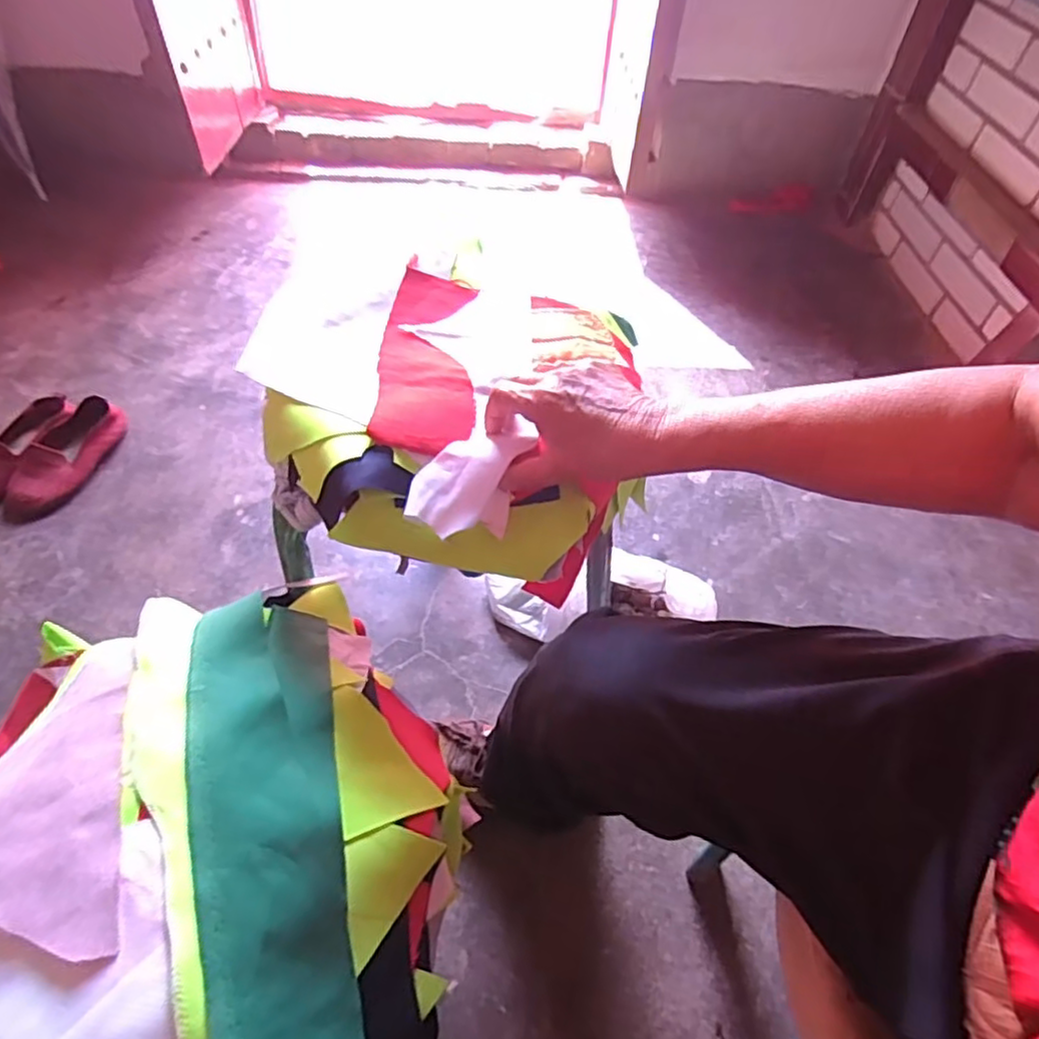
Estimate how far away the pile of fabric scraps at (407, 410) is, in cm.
53.5
